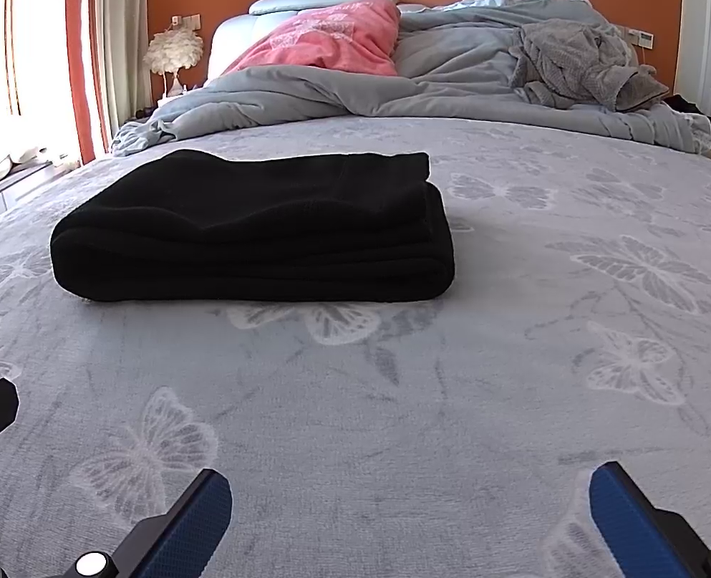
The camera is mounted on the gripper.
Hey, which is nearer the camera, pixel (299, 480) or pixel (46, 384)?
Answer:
pixel (299, 480)
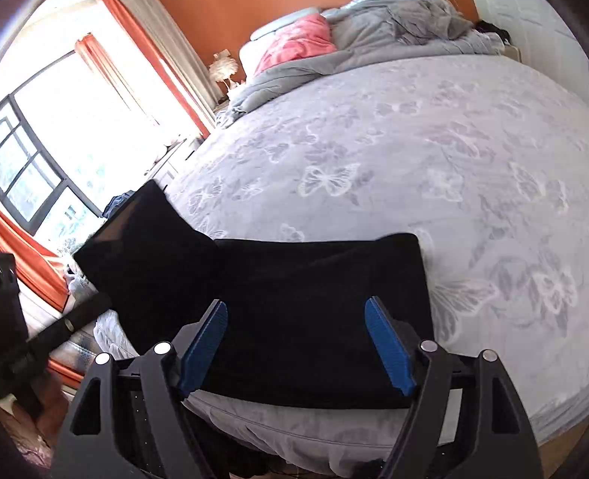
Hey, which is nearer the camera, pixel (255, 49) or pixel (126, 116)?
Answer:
pixel (255, 49)
